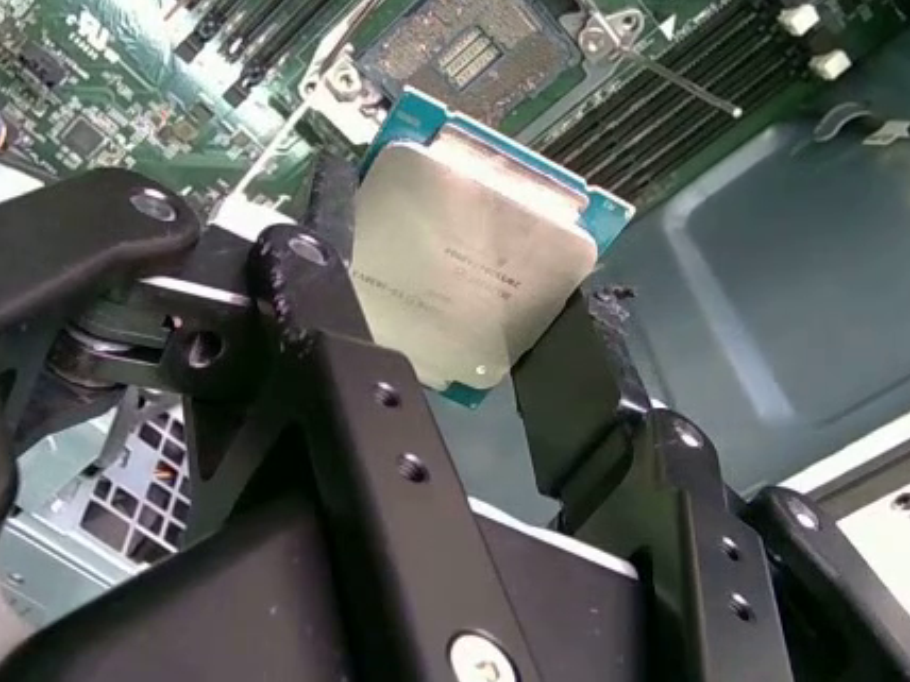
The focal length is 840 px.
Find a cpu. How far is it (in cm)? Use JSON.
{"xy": [468, 256], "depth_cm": 14.5}
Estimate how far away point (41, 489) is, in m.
0.288
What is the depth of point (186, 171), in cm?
31.2
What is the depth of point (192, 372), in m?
0.109
